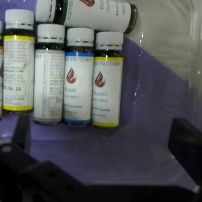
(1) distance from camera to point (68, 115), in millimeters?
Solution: ~210 millimeters
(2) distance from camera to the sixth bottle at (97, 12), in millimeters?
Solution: ~201 millimeters
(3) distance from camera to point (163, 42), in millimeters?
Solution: ~249 millimeters
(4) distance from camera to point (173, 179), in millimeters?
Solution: ~275 millimeters
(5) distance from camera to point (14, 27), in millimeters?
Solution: ~187 millimeters
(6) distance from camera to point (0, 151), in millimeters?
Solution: ~108 millimeters
